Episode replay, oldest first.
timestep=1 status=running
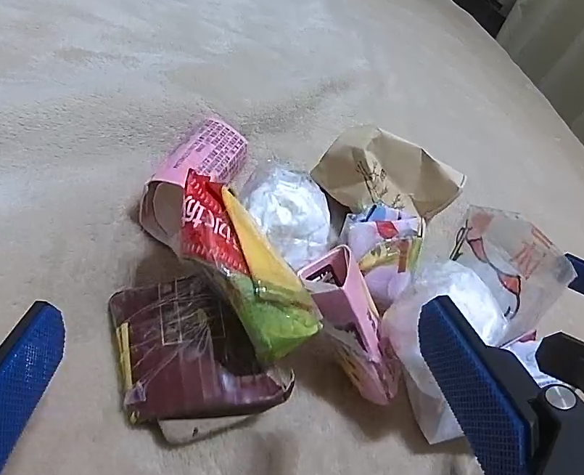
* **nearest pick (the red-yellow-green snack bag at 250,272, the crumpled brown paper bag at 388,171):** the red-yellow-green snack bag
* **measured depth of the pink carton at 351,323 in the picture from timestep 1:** 16.4 cm
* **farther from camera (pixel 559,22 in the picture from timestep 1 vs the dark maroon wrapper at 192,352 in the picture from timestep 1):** pixel 559,22 in the picture from timestep 1
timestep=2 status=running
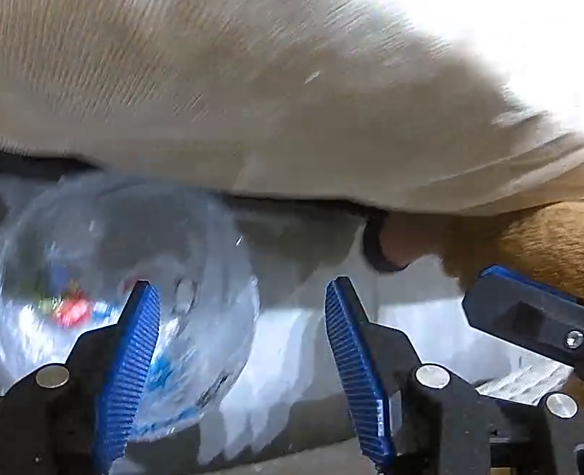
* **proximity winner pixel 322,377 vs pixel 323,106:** pixel 323,106
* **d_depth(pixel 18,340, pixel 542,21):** 20.0 cm
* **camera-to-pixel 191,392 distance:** 41.0 cm
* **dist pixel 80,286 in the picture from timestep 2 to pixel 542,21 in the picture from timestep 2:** 46.1 cm
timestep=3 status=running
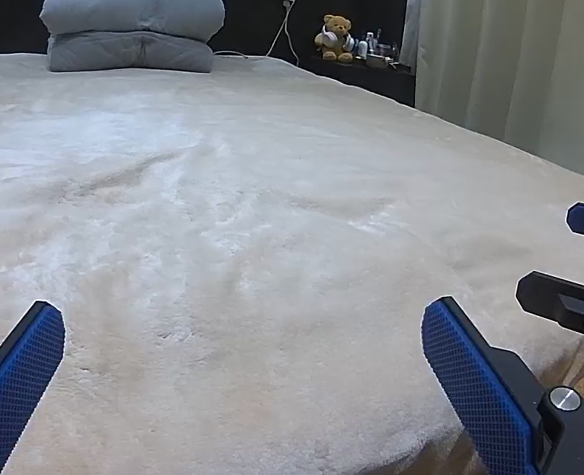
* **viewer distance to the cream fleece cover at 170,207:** 46.2 cm
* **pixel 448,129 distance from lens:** 103.7 cm
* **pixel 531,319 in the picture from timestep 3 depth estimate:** 38.8 cm
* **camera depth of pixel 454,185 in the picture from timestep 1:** 26.2 cm
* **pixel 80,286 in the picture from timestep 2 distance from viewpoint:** 43.6 cm
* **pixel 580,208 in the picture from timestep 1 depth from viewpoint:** 55.1 cm
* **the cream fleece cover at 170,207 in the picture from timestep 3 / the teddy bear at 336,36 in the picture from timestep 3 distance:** 197.5 cm
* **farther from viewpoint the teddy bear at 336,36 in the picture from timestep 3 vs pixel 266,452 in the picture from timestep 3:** the teddy bear at 336,36 in the picture from timestep 3
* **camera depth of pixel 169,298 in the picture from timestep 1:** 15.8 cm
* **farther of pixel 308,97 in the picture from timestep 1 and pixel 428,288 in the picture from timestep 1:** pixel 308,97 in the picture from timestep 1
